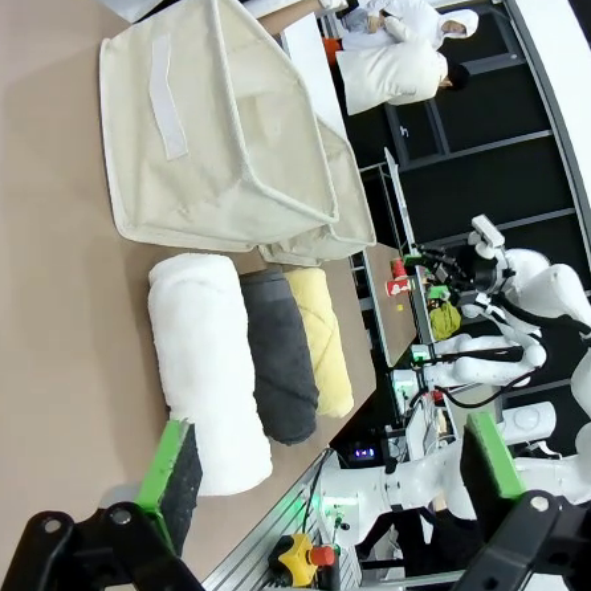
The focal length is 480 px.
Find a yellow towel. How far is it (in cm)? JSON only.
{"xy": [308, 284], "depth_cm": 70.1}
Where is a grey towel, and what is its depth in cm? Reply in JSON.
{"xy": [285, 390], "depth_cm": 53.7}
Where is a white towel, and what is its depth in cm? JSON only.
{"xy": [196, 306], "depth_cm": 38.7}
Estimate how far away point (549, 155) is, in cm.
365.5
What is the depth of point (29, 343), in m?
0.279
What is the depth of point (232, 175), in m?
0.368
